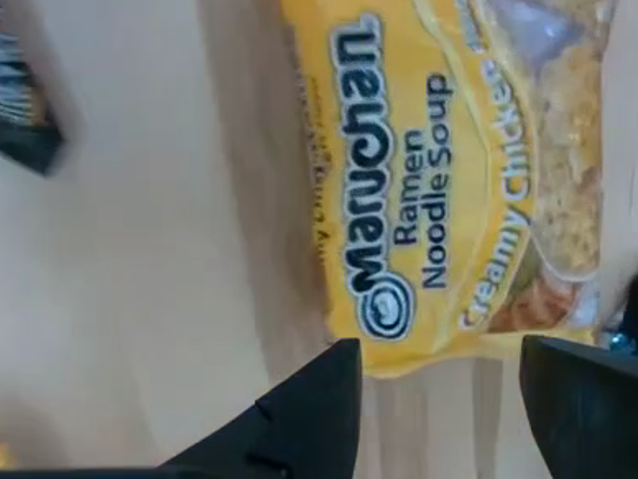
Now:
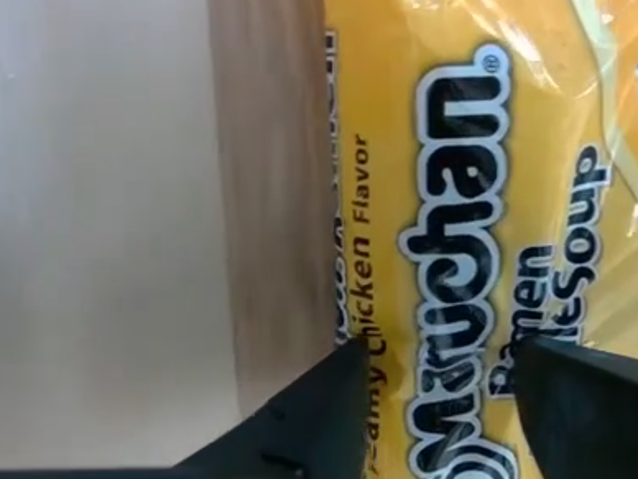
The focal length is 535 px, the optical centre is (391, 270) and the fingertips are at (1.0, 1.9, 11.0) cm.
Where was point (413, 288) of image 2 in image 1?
[344, 158]
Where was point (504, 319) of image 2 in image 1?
[397, 179]
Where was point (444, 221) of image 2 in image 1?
[356, 113]
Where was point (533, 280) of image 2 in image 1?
[414, 154]
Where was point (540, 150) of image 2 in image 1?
[402, 72]
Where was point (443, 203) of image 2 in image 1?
[354, 103]
